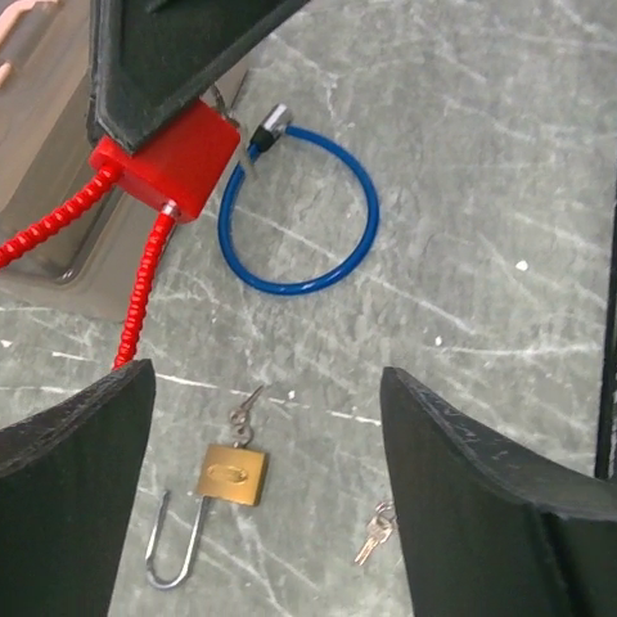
Question: Which edge of the image, left or right, is the gripper closer to than the lock is? Format: JSON
Answer: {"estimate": "right"}

Question: If the picture were reflected across its vertical centre line, is the lock then to the left or right of the key at (x=381, y=526)? Format: JSON
Answer: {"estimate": "right"}

